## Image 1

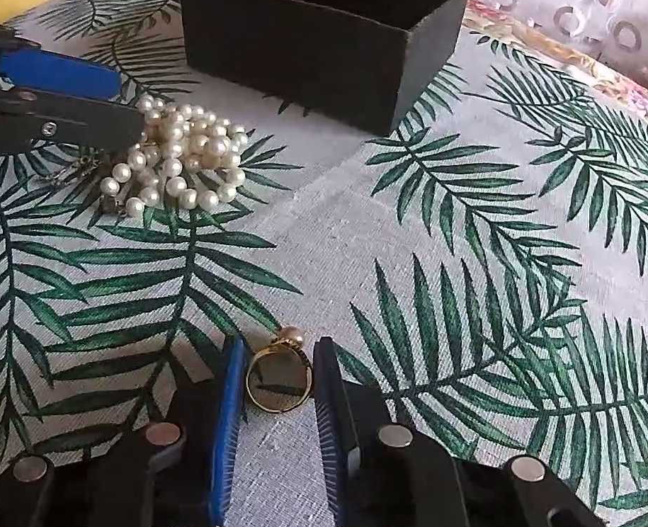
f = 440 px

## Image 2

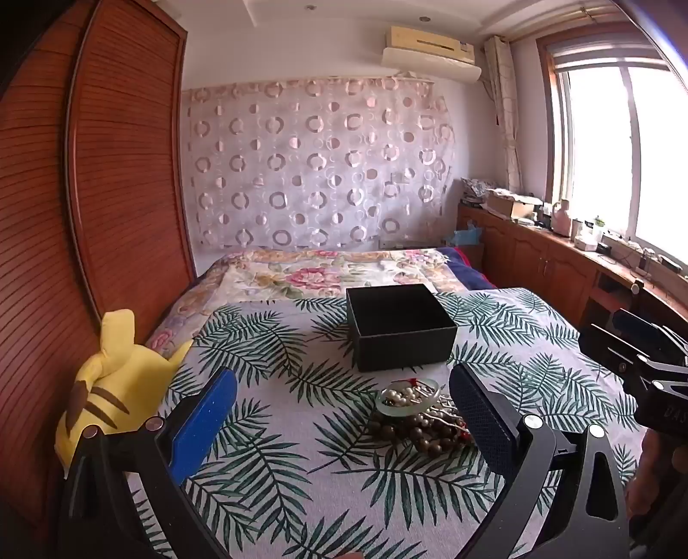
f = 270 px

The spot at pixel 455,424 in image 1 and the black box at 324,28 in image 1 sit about 16.4cm from each other.
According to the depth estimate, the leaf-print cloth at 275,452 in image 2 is 22.2cm from the camera.
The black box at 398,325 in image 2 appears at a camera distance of 41.2cm.
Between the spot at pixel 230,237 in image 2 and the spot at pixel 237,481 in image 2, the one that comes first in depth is the spot at pixel 237,481 in image 2.
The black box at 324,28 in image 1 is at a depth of 17.2cm.
